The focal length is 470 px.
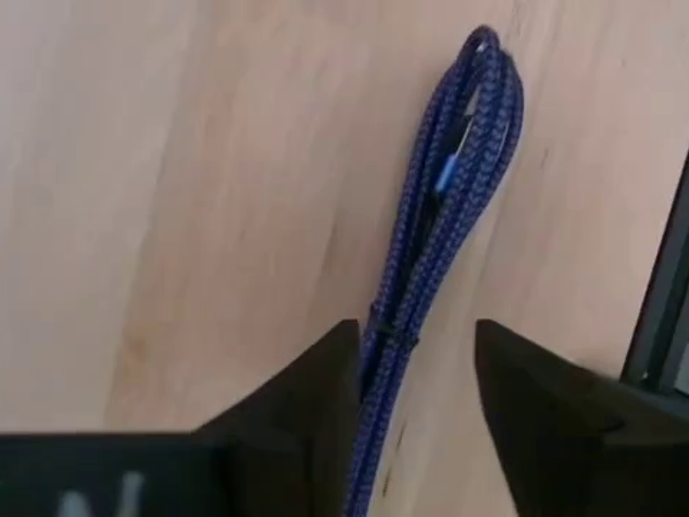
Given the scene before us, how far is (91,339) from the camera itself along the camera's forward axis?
0.429ft

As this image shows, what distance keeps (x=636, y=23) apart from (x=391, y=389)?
138 mm

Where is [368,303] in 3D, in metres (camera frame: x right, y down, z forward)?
(0.007, 0.014, 0.139)

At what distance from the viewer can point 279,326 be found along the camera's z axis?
0.449 ft

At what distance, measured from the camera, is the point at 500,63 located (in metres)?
0.120

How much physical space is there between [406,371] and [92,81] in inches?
4.65

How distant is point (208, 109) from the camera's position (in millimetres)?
128

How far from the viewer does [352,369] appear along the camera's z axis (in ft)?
0.285

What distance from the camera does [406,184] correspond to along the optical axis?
12.9 centimetres

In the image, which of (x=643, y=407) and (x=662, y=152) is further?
(x=662, y=152)

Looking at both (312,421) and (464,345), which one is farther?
(464,345)

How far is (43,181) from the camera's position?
12.5cm

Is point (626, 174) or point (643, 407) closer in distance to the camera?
point (643, 407)

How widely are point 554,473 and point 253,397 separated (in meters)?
0.047

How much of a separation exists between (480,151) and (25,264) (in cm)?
12.3

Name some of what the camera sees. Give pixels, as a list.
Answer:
- blue braided USB cable (454, 173)

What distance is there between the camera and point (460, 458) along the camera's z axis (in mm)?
150

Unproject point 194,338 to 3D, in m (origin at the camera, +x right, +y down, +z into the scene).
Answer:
(-0.042, 0.023, 0.134)
